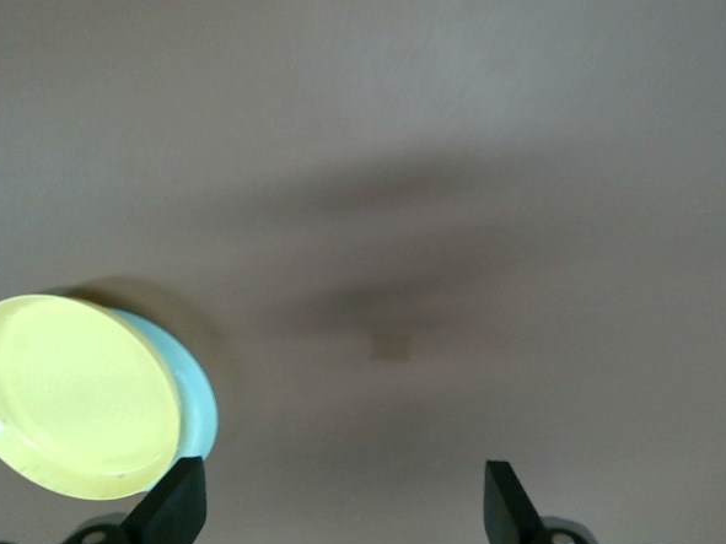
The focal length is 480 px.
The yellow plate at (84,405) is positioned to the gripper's left.
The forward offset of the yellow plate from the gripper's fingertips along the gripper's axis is 0.226 m.
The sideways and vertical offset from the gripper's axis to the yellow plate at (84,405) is 0.234 m to the left and 0.058 m down.
